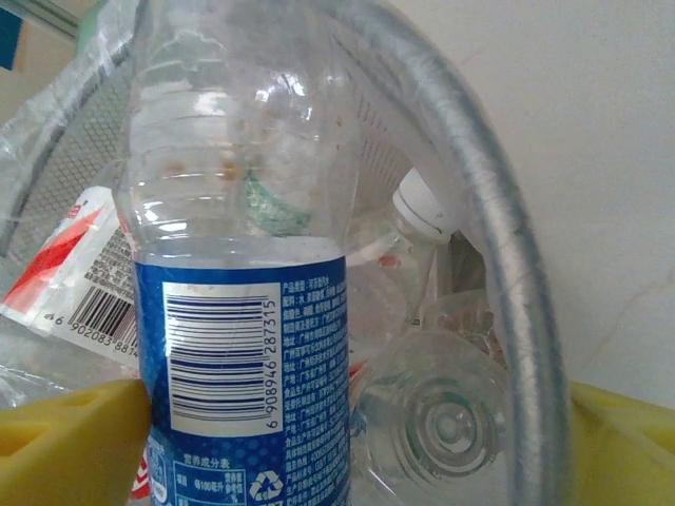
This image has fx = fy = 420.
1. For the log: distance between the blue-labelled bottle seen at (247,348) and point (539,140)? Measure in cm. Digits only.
32.9
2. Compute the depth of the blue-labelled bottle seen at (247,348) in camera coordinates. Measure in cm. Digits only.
8.8
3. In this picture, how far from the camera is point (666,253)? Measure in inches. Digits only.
10.9
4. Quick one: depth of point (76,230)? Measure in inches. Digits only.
5.1
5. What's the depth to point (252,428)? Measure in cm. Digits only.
8.8
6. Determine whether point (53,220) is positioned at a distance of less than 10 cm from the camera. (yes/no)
No.
